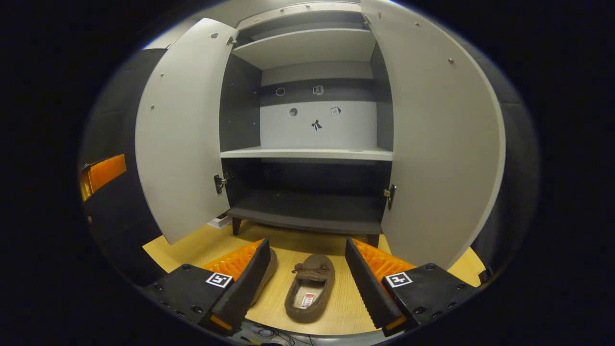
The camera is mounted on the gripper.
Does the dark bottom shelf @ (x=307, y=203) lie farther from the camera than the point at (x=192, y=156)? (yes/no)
yes
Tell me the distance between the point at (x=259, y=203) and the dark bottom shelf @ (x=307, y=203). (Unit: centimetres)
approx 16.3 cm
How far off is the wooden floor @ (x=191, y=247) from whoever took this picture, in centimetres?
It's 35.0 cm away.
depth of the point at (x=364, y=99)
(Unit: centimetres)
51.9 cm or so.
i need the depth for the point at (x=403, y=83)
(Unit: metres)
About 0.203 m.
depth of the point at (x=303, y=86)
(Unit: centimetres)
It's 54.6 cm away.
